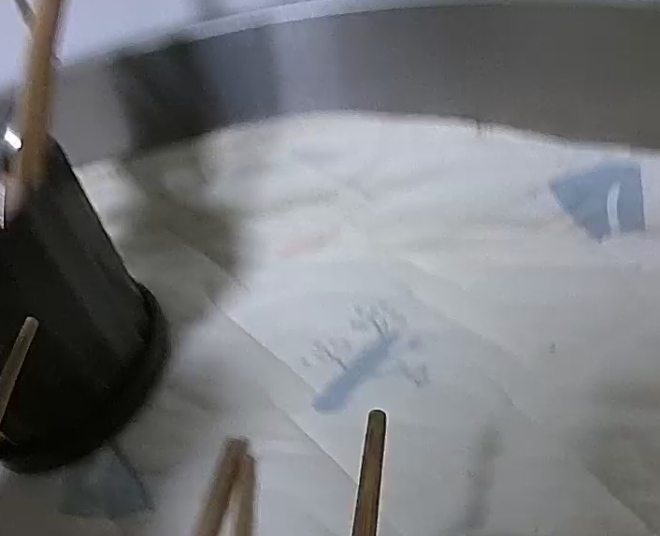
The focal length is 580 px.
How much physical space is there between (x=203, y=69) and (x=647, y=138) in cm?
23.0

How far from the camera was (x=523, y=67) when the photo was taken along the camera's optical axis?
10.26 inches

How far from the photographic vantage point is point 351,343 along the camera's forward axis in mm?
243

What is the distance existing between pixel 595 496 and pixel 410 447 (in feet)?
0.23

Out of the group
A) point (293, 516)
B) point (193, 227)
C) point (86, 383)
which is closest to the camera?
point (293, 516)

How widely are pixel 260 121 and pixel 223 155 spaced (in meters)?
0.03

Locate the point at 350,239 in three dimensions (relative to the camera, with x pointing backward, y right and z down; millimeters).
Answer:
(-293, 10, -15)

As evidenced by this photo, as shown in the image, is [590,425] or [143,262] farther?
[143,262]

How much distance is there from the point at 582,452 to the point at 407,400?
0.07 meters

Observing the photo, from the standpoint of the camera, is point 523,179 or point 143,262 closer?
point 523,179

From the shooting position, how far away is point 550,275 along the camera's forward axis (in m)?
0.25

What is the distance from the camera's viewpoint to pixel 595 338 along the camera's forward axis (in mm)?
218

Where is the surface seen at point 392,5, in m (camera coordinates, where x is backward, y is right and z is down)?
(-0.254, 0.027, -0.128)

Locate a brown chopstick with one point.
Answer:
(367, 493)

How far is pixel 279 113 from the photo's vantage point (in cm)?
29.8

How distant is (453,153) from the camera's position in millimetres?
274

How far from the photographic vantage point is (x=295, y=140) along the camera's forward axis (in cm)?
29.7

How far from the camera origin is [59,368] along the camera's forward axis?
0.21 metres
